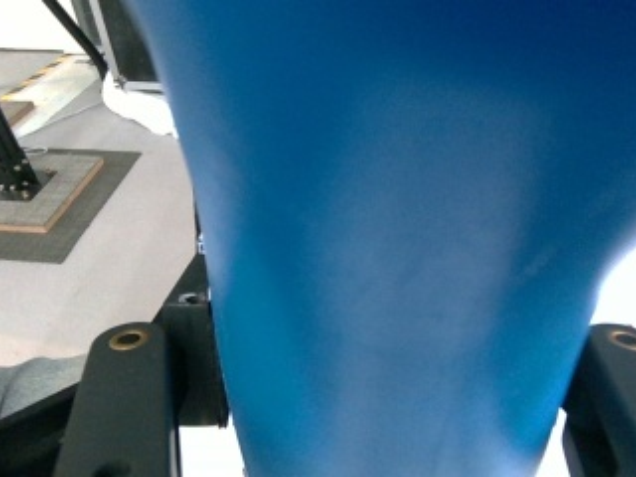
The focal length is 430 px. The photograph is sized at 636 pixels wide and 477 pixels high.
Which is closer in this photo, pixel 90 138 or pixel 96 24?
pixel 90 138

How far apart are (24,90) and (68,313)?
1.658 m

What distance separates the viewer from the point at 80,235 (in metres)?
1.328

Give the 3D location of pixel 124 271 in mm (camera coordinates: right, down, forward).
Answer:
(-551, 93, 1215)

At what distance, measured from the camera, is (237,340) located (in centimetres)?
6.8

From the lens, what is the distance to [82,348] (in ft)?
3.364

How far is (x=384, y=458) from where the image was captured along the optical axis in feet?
0.228

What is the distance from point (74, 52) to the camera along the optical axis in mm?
2590

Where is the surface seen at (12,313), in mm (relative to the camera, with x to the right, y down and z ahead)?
(-795, 195, 1102)

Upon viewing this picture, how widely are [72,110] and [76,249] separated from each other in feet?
3.393

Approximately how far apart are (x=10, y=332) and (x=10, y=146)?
0.691 m

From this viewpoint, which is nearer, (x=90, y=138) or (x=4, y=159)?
(x=4, y=159)

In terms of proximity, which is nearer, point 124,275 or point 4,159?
point 124,275

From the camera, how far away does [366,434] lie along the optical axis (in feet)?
0.226

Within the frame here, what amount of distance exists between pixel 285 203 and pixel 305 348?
0.91 inches

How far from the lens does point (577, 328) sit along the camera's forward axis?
62 millimetres

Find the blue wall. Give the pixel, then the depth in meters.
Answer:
(386,247), 0.051 meters

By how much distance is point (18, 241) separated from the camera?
1305 millimetres
